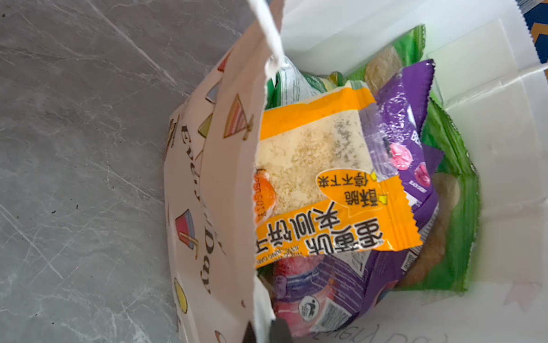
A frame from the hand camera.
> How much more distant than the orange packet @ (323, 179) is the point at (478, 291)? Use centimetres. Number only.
3.0
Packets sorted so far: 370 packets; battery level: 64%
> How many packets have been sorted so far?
So far, 370 packets have been sorted.
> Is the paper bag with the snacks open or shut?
Open
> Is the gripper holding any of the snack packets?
No, the packets are resting inside the bag and no gripper is seen holding them.
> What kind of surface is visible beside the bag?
A grey, marble-patterned surface
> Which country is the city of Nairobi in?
Nairobi is in Kenya.
